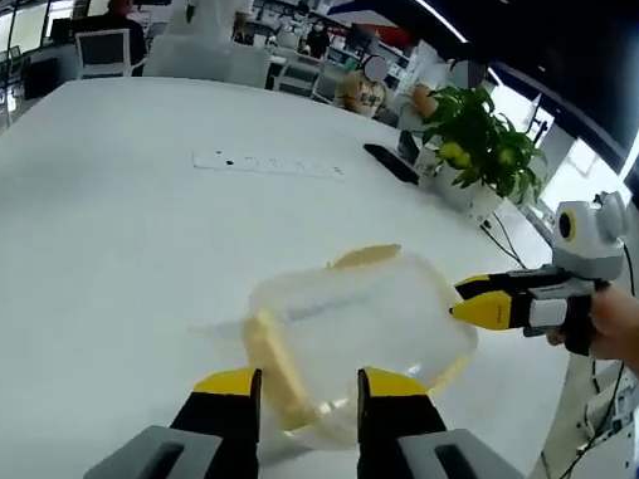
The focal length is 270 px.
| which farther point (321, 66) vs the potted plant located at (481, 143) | point (321, 66) |
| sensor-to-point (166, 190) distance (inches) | 11 |
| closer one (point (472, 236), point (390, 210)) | point (390, 210) |
